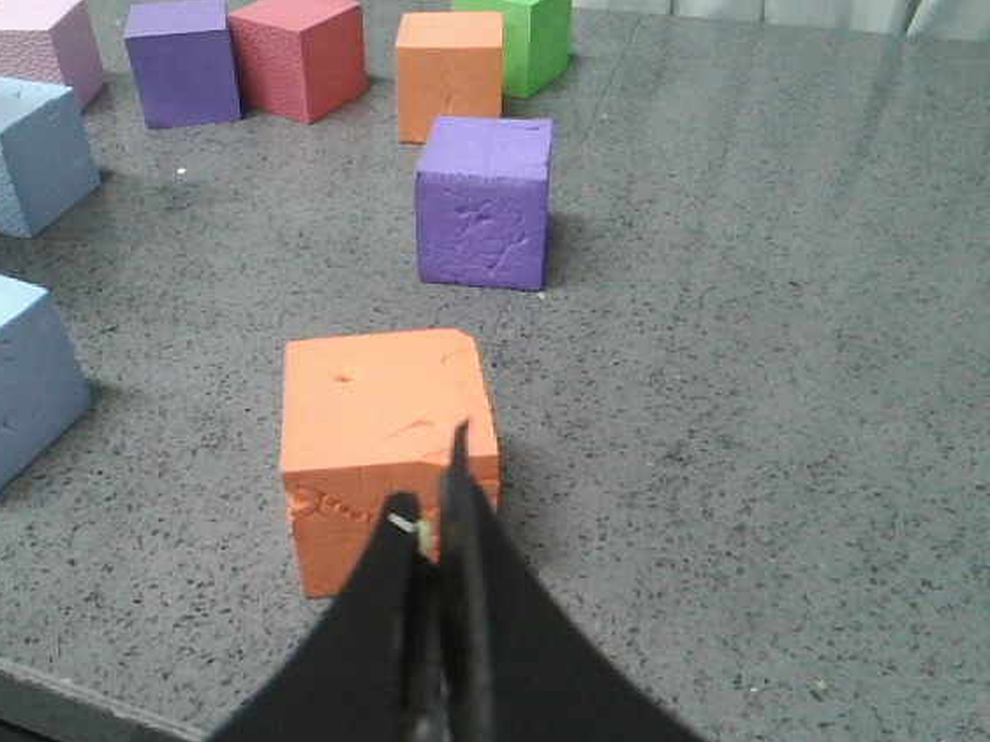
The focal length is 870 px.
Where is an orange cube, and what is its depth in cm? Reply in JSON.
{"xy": [376, 418], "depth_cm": 26.1}
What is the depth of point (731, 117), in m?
0.55
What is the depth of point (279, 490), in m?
0.32
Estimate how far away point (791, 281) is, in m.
0.41
